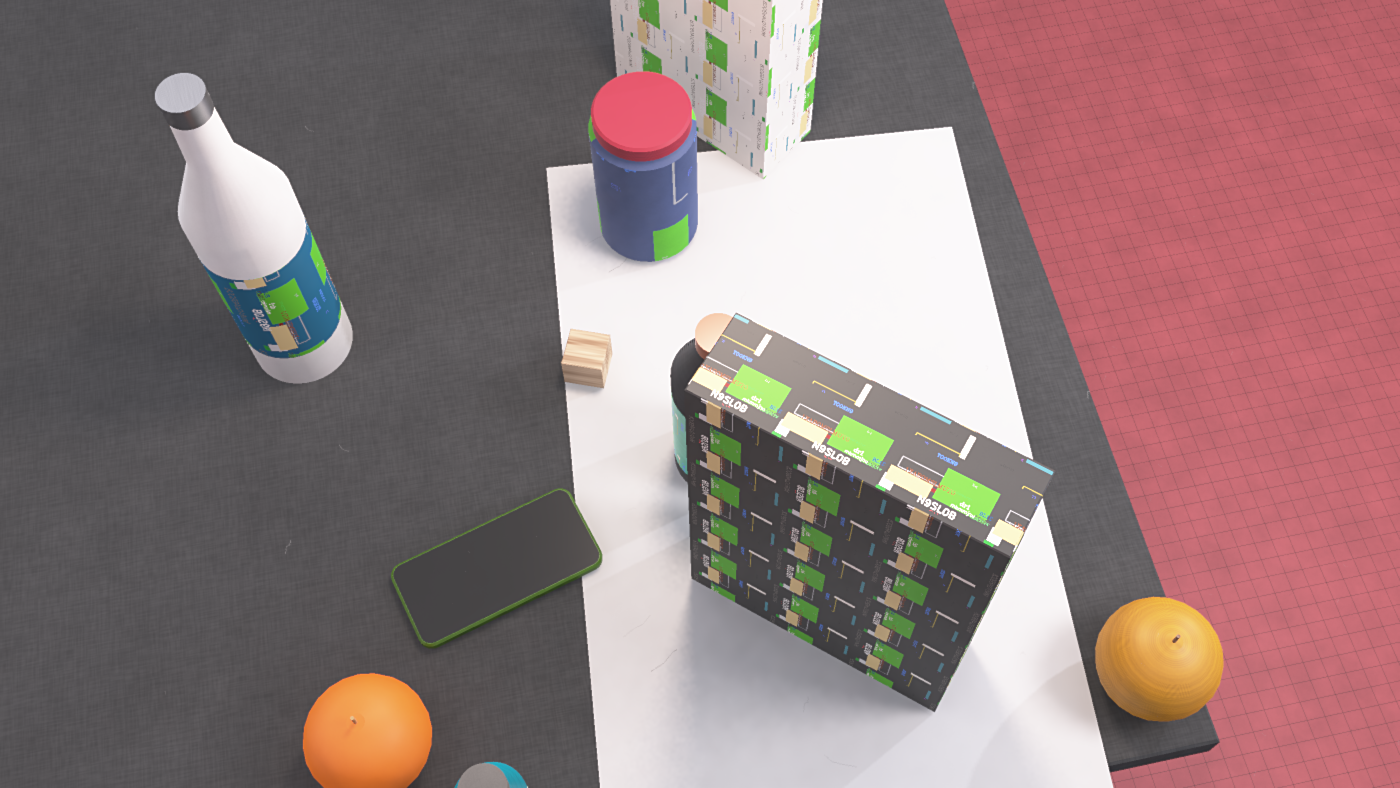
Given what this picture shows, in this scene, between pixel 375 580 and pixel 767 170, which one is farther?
pixel 767 170

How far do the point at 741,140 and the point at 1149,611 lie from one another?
19.23 inches

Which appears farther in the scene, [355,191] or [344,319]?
[355,191]

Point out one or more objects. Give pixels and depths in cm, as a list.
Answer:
- jar (645, 165): 106.8 cm
- cube (587, 358): 110.9 cm

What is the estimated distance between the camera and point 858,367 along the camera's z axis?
113.8cm

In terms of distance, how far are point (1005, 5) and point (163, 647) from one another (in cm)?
174.5

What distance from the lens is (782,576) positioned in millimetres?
956

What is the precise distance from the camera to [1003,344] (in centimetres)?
114.7

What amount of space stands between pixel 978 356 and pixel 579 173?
359 mm

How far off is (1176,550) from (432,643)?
1.193 metres

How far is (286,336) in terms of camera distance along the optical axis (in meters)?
1.074

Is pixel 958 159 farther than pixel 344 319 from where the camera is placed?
Yes

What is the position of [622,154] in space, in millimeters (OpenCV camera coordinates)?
(-55, -171, 1061)

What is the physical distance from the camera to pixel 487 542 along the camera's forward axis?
106.6 centimetres

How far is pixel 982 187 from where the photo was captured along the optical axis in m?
1.215

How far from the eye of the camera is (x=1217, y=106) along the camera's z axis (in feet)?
7.361

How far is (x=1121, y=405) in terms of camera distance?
79.22 inches

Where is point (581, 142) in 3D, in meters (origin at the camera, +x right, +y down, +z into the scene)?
(-0.099, -0.210, 1.240)
